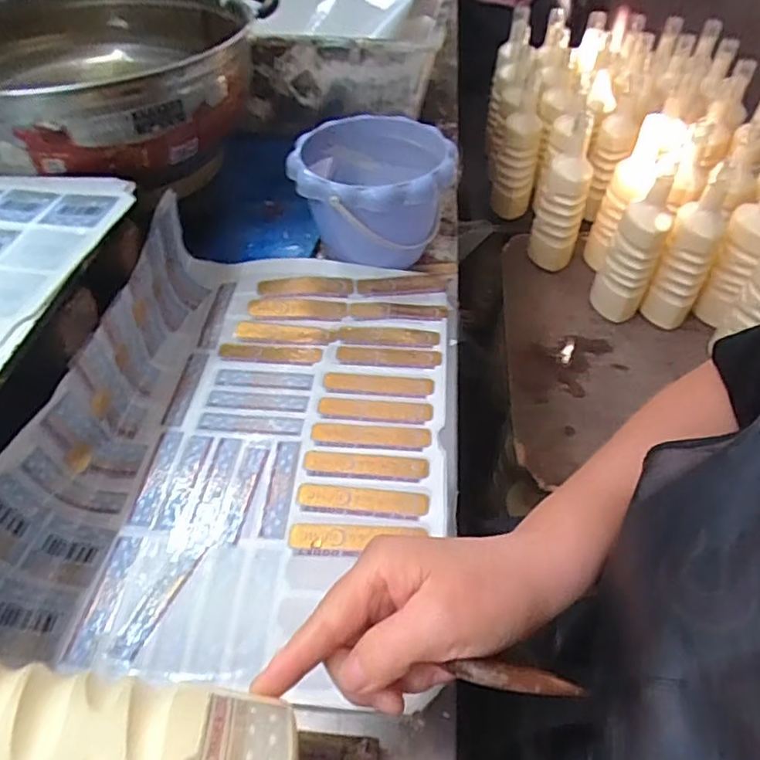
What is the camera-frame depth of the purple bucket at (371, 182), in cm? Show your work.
Opposite edges: (285, 171), (457, 171)
Actual size across the view ≈ 17.4 cm
Size in the image = 457 - 285 = 172 px
Focal length ≈ 600 px
Depth = focal length × actual size / size in the image = 600 × 17.4 / 172 = 60.7 cm
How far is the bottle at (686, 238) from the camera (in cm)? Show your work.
Opposite edges: (724, 166), (662, 329)
Actual size across the view ≈ 26.8 cm
Size in the image = √((724 - 662)² + (329 - 166)²) = 174 px
Depth = focal length × actual size / size in the image = 600 × 26.8 / 174 = 92.4 cm
